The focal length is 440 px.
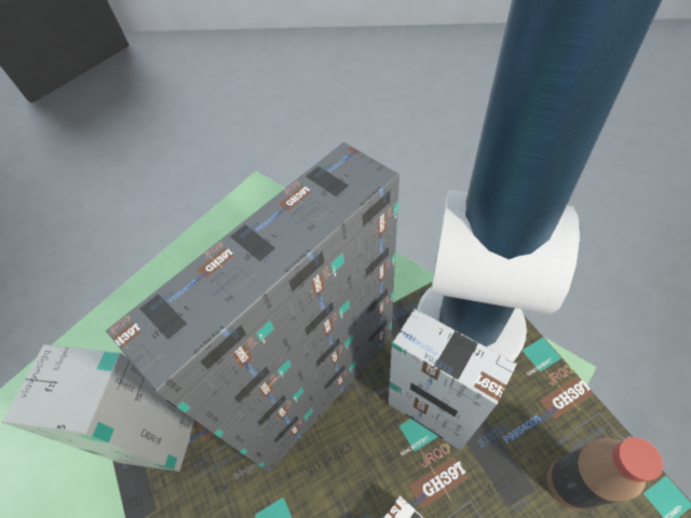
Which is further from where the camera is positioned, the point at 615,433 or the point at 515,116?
the point at 615,433

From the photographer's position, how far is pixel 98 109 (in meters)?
2.052

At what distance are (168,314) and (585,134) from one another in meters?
0.276

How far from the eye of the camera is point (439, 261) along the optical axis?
371 mm

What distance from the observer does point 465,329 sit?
0.472 meters

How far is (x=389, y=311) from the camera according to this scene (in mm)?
483

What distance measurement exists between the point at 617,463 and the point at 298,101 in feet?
6.258

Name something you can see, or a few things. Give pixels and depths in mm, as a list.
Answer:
- box (100, 408): 346 mm
- bottle (604, 473): 355 mm

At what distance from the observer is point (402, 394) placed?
451 millimetres

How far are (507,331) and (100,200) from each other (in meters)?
1.699

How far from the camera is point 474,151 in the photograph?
5.702ft

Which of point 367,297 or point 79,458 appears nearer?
point 367,297

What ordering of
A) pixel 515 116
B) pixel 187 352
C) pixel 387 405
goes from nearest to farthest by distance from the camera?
1. pixel 187 352
2. pixel 515 116
3. pixel 387 405

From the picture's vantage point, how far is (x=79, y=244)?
1607 mm

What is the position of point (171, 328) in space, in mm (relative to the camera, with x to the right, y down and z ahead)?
(-102, 41, 257)

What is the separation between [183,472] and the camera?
19.10 inches

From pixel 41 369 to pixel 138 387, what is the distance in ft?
0.251

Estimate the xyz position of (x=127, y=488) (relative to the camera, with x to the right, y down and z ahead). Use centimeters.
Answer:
(-23.7, 25.0, 48.0)
